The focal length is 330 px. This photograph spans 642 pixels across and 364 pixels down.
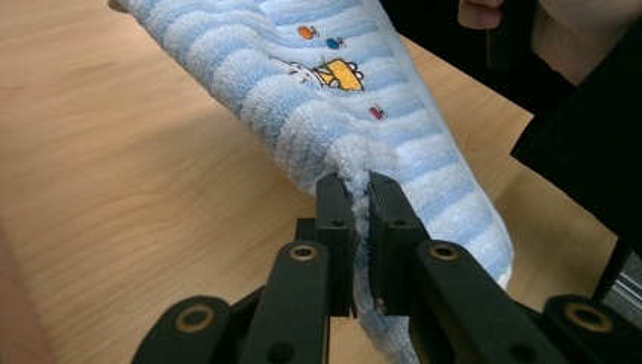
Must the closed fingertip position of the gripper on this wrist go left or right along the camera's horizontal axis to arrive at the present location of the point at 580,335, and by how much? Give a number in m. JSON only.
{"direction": "right", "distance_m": 0.030}

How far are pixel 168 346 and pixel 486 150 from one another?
0.32m

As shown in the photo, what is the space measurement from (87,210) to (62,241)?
0.02 metres

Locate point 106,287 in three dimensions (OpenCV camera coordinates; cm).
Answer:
(-12.1, 5.9, 18.4)

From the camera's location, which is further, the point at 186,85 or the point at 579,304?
the point at 186,85

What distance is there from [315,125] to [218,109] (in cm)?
19.3

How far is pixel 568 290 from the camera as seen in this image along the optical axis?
228 mm

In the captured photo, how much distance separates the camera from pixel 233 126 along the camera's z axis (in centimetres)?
27.7

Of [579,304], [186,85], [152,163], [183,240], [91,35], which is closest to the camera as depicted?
[579,304]

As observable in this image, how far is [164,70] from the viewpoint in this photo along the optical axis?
30.9 cm

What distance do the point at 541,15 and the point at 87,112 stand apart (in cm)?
32.6

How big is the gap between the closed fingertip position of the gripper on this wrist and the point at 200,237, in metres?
0.13

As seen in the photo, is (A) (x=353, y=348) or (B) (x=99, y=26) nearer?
(A) (x=353, y=348)

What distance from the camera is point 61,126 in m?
0.25

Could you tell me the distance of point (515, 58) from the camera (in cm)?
20.6

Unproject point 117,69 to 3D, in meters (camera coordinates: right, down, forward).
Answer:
(-0.187, -0.104, 0.300)

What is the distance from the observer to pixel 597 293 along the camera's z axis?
0.23 metres

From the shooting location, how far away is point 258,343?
48 mm

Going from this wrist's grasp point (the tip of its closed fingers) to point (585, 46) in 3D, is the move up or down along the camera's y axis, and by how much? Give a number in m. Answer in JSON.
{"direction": "up", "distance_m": 0.081}

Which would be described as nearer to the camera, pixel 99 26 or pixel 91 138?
pixel 91 138

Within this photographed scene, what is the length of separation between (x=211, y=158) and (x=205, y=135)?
26 mm

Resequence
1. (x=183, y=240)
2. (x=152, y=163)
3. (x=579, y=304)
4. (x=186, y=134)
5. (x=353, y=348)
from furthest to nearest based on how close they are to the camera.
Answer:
(x=186, y=134) > (x=152, y=163) > (x=183, y=240) > (x=353, y=348) > (x=579, y=304)

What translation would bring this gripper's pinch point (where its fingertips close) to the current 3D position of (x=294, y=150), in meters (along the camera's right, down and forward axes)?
(-0.020, -0.019, 0.013)

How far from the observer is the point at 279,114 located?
12.3 centimetres

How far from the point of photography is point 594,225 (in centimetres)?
27.0

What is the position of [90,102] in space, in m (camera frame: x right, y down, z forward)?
(-0.191, -0.066, 0.269)

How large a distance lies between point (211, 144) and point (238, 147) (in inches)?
0.84
